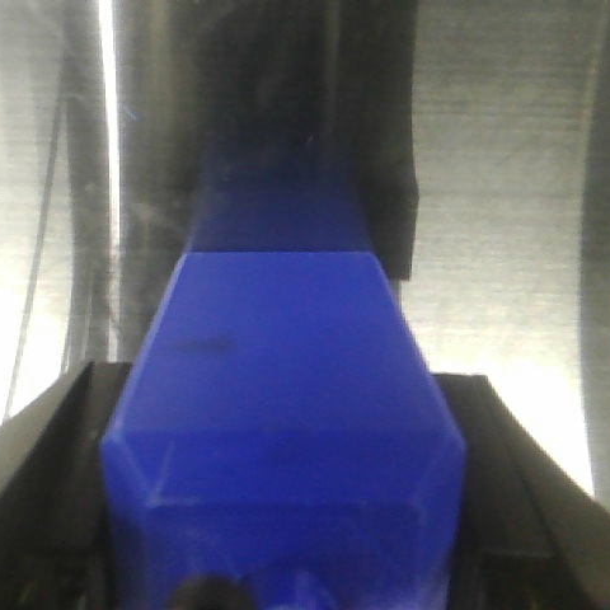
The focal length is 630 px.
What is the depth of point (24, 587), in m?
0.073
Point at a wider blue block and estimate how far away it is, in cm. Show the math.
Location: (282, 444)
Endpoints: (108, 430), (456, 430)
Size in the image = 456 − 108 = 348 px
True size ≈ 4.2 cm
Depth = focal length × true size / size in the image = 630 × 4.2 / 348 = 7.6 cm
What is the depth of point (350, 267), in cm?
12.5
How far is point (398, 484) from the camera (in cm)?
7.2
